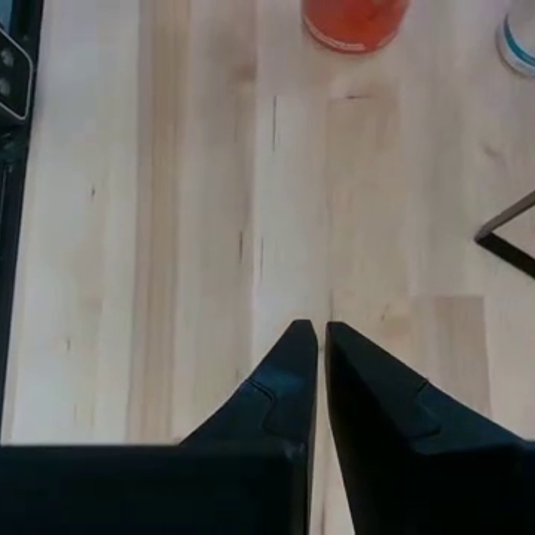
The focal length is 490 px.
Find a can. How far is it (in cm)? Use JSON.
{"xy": [354, 24], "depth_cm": 27.1}
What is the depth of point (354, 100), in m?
0.30
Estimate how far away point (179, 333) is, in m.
0.28
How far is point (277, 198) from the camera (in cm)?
29.1
